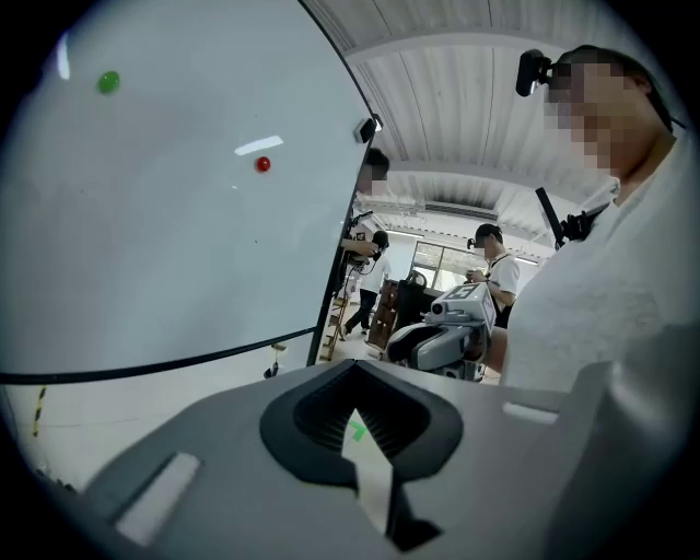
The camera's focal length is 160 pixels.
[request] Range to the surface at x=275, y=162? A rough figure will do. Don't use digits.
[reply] Twenty-eight centimetres.
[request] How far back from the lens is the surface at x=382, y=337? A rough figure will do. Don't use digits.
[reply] Two hundred centimetres.
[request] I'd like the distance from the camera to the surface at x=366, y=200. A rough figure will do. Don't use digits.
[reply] Four hundred thirteen centimetres.
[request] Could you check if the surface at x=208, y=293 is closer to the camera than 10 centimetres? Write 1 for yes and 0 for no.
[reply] 0
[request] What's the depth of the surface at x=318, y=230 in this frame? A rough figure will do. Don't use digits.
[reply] Forty-seven centimetres.
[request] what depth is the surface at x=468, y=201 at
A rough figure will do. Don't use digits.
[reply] Two hundred seventy-four centimetres.
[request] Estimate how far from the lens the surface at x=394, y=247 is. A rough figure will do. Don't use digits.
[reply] Four hundred ninety-five centimetres.
